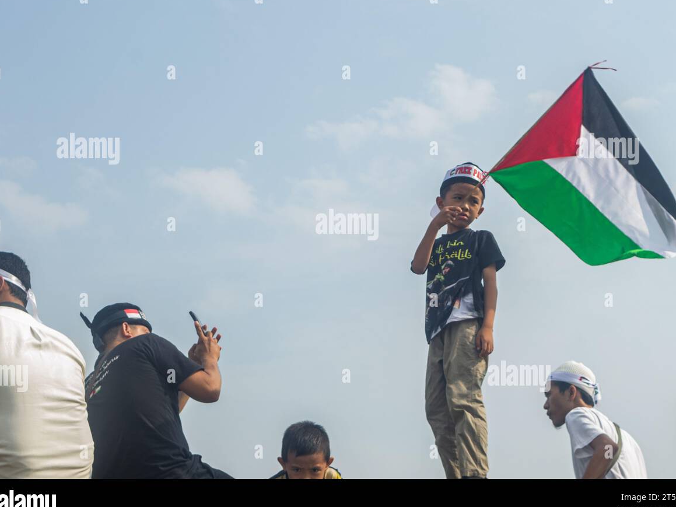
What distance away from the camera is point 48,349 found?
4.80 metres

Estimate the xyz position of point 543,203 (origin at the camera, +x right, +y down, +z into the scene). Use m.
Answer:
(1.66, -0.40, 6.76)

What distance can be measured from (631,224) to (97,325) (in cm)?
420

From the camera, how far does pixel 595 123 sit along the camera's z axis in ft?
22.9

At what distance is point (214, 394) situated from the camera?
509 cm

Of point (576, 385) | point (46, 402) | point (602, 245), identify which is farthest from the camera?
point (602, 245)

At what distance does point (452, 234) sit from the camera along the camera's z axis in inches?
244

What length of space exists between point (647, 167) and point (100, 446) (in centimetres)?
474

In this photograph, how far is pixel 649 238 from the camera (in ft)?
22.1

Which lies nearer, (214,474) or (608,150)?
(214,474)

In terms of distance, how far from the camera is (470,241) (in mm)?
6037

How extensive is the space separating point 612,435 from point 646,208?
95.2 inches

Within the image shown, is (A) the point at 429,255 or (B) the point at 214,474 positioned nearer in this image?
(B) the point at 214,474

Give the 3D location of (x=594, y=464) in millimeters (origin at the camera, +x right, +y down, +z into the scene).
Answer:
(1529, 1261, 5017)

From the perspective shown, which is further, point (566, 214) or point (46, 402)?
point (566, 214)

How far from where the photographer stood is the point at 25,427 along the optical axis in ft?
15.0

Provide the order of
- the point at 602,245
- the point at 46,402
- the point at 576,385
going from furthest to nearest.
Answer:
the point at 602,245
the point at 576,385
the point at 46,402

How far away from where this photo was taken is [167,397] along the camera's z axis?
16.5 ft

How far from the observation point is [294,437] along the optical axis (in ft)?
18.0

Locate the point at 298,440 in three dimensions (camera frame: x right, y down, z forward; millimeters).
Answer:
(-257, 1213, 5462)

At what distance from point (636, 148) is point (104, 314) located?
14.5 feet

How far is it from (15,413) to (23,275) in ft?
3.61

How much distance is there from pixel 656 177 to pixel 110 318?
4.43m
